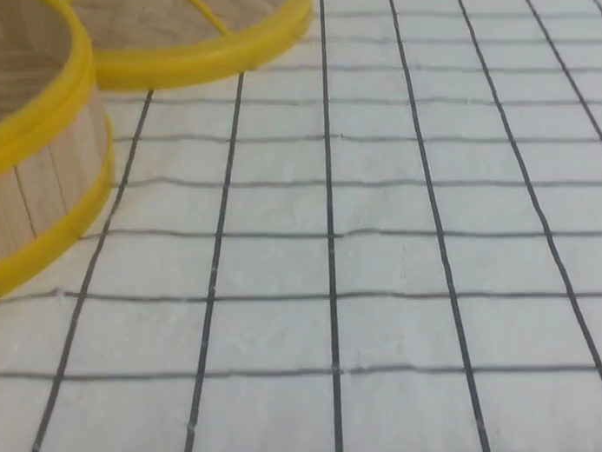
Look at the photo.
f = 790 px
Prompt: How far does the camera sit from the spot at pixel (566,150), in meters?
Response: 0.391 m

Prompt: Now determine: the spot at pixel (198,415) or the spot at pixel (159,259), which is farther from the camera?
Response: the spot at pixel (159,259)

Prompt: Less than 0.1 m between the lens and the spot at pixel (75,364)? Return a boolean.
Response: false

Prompt: Which of the two, the spot at pixel (537,237) or the spot at pixel (51,440), is further from the camera?
Response: the spot at pixel (537,237)

Prompt: Tell me the distance between the camera and the spot at pixel (28,338). Answer in meters.
Response: 0.296 m

